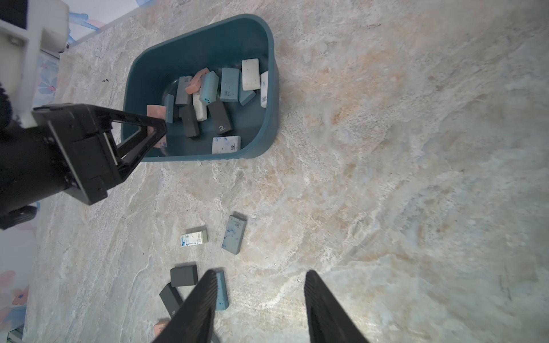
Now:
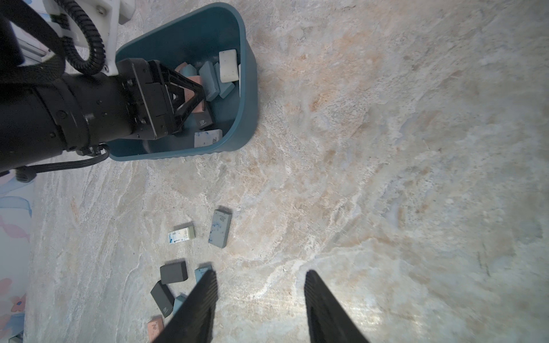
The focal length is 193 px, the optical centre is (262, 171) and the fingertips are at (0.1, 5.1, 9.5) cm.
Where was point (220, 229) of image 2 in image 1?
[234, 235]
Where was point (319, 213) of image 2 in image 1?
[337, 225]
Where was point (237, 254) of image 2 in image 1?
[250, 261]
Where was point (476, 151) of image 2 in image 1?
[500, 174]
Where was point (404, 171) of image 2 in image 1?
[426, 189]
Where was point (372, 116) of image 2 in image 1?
[394, 133]
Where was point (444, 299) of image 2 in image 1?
[464, 321]
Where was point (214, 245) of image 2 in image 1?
[228, 250]
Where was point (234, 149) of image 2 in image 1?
[253, 157]
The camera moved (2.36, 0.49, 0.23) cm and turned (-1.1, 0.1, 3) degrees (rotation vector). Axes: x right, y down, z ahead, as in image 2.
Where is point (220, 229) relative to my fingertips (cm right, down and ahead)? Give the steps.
In image 1: (234, 235)
Lens distortion: small
With the camera's turn undone = (234, 235) rotated by (1.1, -0.1, -3) degrees = (237, 232)
Disparity in x = 237 - 220 = 17 px
Pixels from centre = 237 - 262 = -25 px
Depth = (focal length * move right - pixels from centre * move ahead) / disparity = (193 * 2.36 - (-25) * 0.23) / 17 = (455.48 - (-5.75)) / 17 = 461.23 / 17 = 27.1 cm
Right of the camera: about -5.9 cm
Down from the camera: about 7.6 cm
From the fingertips = (right, down, depth) - fingertips = (-5.9, 7.6, 27.1) - (0.1, 5.1, 9.5) = (-6.0, 2.5, 17.6) cm
If I closed now, would that point be between the fingertips? no
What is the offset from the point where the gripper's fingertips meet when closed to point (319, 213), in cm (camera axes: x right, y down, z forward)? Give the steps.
In image 1: (337, 225)
Lens distortion: small
With the camera's turn undone = (337, 225) rotated by (1.1, -0.1, -3) degrees = (339, 217)
Disparity in x = 339 - 319 = 20 px
Pixels from centre = 339 - 262 = 77 px
Depth = (focal length * move right - pixels from centre * move ahead) / disparity = (193 * 2.36 - 77 * 0.23) / 20 = (455.48 - 17.71) / 20 = 437.77 / 20 = 21.9 cm
Right of the camera: about 6.5 cm
Down from the camera: about 4.5 cm
From the fingertips = (right, down, depth) - fingertips = (6.5, 4.5, 21.9) - (0.1, 5.1, 9.5) = (6.4, -0.6, 12.4) cm
If I closed now, would that point be between the fingertips? no
